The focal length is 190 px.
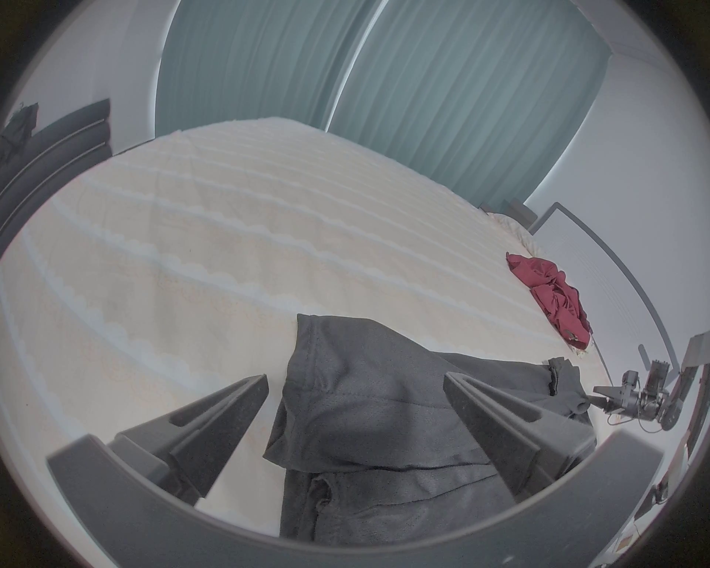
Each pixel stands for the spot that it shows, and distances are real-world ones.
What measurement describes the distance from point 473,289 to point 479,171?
57.59 inches

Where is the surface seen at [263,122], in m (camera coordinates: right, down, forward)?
(-0.379, -0.676, 0.599)

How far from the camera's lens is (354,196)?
0.35 metres

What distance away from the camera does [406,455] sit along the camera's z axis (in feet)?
0.32

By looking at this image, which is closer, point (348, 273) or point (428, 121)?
point (348, 273)

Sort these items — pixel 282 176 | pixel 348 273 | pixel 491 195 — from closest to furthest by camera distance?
pixel 348 273, pixel 282 176, pixel 491 195

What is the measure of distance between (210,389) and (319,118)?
5.035 feet

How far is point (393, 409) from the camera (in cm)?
11.8

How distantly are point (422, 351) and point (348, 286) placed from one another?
95mm

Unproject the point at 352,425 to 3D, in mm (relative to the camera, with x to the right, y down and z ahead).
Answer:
(-1, 87, 102)

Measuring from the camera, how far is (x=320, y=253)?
208 mm

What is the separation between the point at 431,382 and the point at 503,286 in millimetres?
372

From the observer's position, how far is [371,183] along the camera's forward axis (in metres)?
0.44

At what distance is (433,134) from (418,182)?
0.77 m

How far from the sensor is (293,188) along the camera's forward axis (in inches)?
11.16

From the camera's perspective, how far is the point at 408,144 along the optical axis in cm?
112.4

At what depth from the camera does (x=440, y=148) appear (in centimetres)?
111.3

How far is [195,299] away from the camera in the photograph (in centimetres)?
12.1

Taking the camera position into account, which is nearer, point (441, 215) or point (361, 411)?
point (361, 411)

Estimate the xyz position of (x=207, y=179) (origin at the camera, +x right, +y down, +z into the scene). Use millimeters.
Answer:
(-218, -156, 219)

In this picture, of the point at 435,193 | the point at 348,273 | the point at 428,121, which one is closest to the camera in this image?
the point at 348,273

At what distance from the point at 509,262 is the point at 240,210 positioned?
73.0 centimetres

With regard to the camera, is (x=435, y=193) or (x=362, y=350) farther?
(x=435, y=193)
